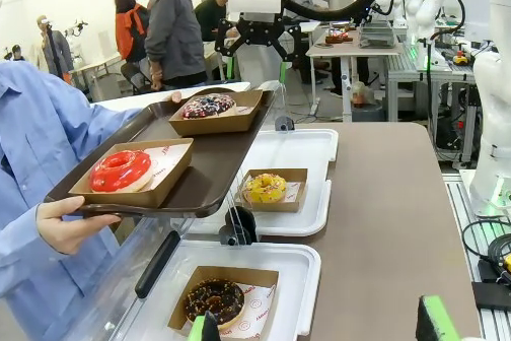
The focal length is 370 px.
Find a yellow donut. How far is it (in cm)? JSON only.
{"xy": [268, 188], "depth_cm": 76.8}
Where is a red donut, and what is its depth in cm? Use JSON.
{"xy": [124, 171], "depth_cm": 43.7}
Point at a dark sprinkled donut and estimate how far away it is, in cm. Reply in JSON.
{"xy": [220, 296], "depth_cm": 54.0}
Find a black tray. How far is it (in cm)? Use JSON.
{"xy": [198, 195], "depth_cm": 44.1}
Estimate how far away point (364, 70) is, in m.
2.98
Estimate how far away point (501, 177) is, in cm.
84.2
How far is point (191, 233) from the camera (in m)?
0.70
